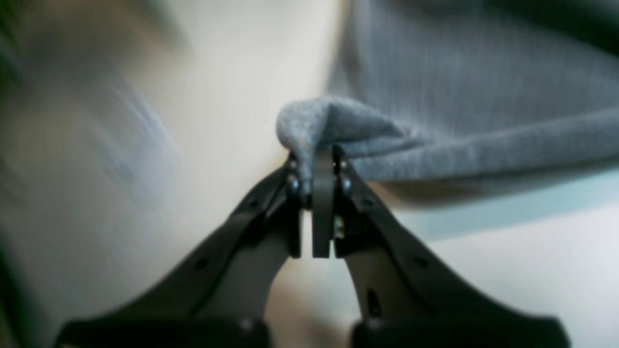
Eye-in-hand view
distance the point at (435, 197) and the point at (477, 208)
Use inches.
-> 1 in
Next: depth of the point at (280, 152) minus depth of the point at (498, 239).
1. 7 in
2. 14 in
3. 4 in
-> 3.
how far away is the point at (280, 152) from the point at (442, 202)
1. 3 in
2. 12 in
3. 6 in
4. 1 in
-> 3.
